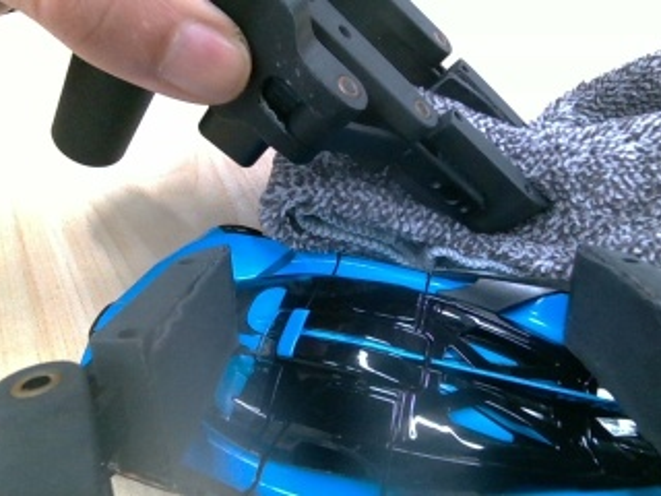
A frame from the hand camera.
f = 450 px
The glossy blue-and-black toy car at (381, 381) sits 0.089 metres from the camera.
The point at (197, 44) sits 0.079 metres from the camera.
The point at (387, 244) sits 0.122 metres from the camera.
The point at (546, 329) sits 0.097 metres from the camera.
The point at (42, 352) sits 0.144 metres from the camera.
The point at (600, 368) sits 0.074 metres from the camera.
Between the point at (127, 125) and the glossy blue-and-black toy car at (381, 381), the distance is 0.117 metres.
